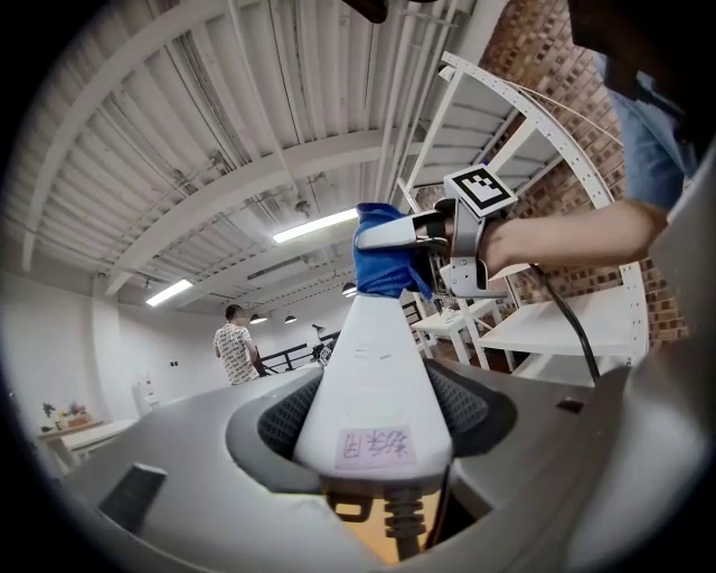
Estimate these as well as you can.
Prompt: How far does pixel (213,303) lie from the point of view of this shot?
Response: Roughly 3.59 m.

Prompt: What's the camera's distance to pixel (341,189)?
Response: About 2.35 m.

Prompt: Tell me the distance from the camera to pixel (257,207).
Response: It's about 1.99 m away.

Prompt: How long would a straight line from pixel (213,303) to pixel (220,236) be?
Response: 2.70 m or so.

Prompt: Please compare pixel (260,195) and pixel (341,207) and say which is nearer to the camera.
Response: Pretty sure it's pixel (260,195).

Prompt: Distance between pixel (262,232) and pixel (257,207) please
Response: I'd say 0.59 m.

Prompt: How far does pixel (220,236) lie from the point of view of this shot?
Response: Estimated at 2.10 m.

Prompt: Pixel (341,207) and pixel (260,195): distance?
Response: Roughly 1.34 m.

